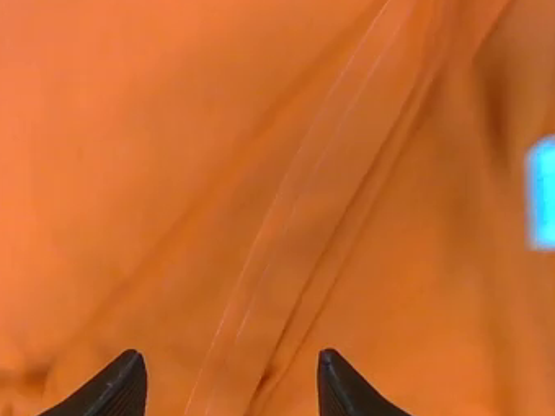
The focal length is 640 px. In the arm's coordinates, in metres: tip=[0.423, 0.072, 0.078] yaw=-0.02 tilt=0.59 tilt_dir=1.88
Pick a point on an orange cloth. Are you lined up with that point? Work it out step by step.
Orange cloth: pixel (51, 129)
Where the gripper would land: (275, 283)
Gap right in the image ≈ -0.071 m
Gap up in the image ≈ 0.048 m
Image right, in the arm's axes = (cos(yaw), sin(yaw)) = (cos(-0.02), sin(-0.02)) = (1.000, -0.020)
Image up, in the arm's axes = (-sin(yaw), cos(yaw)) = (0.020, 1.000)
Move = gap right × image right + gap up × image up = -0.071 × (1.000, -0.020) + 0.048 × (0.020, 1.000) = (-0.070, 0.049) m
New position = tip + move = (0.423, 0.072) + (-0.070, 0.049) = (0.353, 0.121) m
Length of the move = √((-0.070)² + 0.049²) = 0.085 m
Lined up (within 0.02 m)? 0.085 ≥ 0.02, so no
